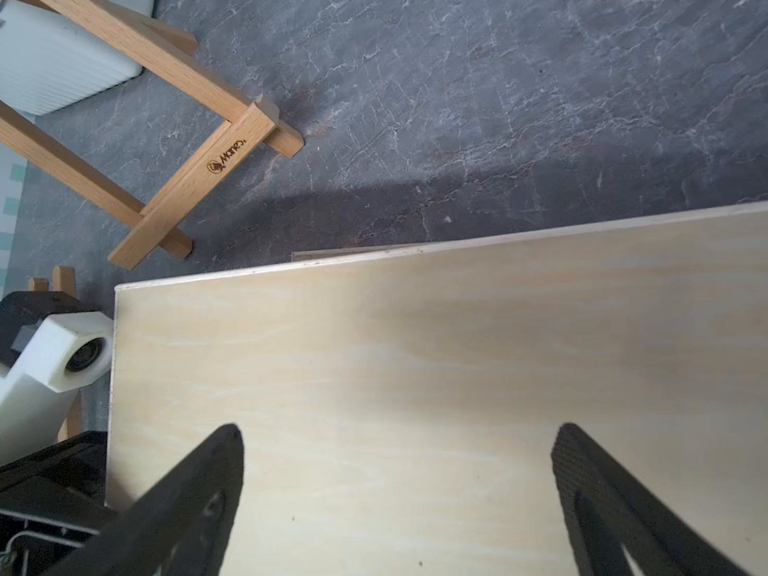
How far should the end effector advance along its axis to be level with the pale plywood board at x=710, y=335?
It's 3.5cm.
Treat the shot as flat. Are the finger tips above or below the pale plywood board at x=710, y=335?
In the shot, the finger tips are below the pale plywood board at x=710, y=335.
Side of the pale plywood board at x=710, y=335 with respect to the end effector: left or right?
Going by the photo, right.
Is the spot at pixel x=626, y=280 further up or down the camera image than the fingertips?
The spot at pixel x=626, y=280 is further up in the camera image.
